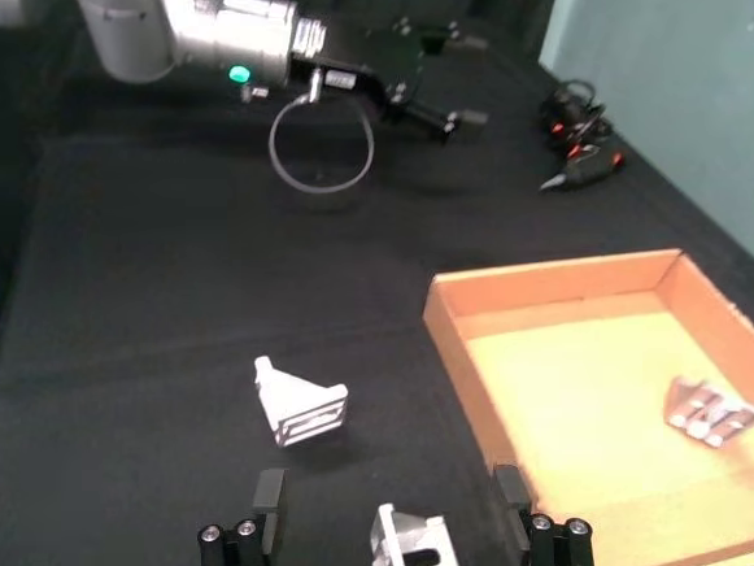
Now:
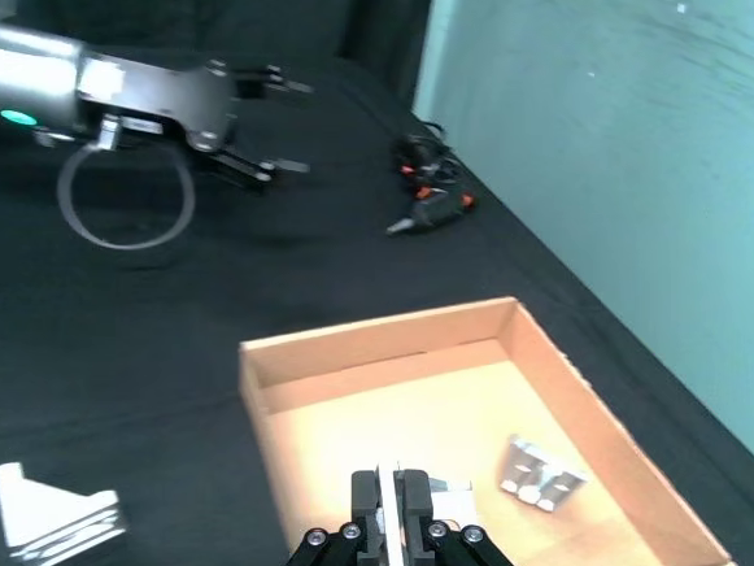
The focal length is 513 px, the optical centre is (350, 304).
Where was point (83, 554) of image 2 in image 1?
[315, 437]
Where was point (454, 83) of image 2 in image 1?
[582, 43]
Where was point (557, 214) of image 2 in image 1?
[693, 180]
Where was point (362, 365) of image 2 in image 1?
[528, 306]
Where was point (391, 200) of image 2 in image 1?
[537, 159]
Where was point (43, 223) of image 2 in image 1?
[235, 171]
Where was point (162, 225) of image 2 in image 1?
[337, 174]
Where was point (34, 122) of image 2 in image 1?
[246, 79]
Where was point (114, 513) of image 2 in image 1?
[342, 405]
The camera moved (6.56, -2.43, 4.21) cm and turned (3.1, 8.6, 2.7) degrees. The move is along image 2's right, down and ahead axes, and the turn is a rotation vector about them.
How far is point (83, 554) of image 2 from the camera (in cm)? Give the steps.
Same point in image 1: (315, 437)
Lens distortion: small
Corrected for the turn = (315, 437) rotated by (-3.1, -8.6, -2.7) degrees = (242, 474)
Parallax in x = 242 - 83 = 159 px
Pixels from centre = 242 - 350 = -108 px
Depth = (focal length * move right - pixels from centre * move ahead) / parallax = (513 * 6.56 - (-108) * 4.21) / 159 = (3365.28 - (-454.68)) / 159 = 3819.96 / 159 = 24.0 cm
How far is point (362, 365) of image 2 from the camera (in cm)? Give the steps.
Same point in image 1: (528, 306)
Lens distortion: small
Corrected for the turn = (528, 306) rotated by (-3.1, -8.6, -2.7) degrees = (446, 327)
Parallax in x = 446 - 362 = 84 px
Pixels from centre = 446 - 350 = 96 px
Depth = (focal length * move right - pixels from centre * move ahead) / parallax = (513 * 6.56 - 96 * 4.21) / 84 = (3365.28 - 404.16) / 84 = 2961.12 / 84 = 35.3 cm
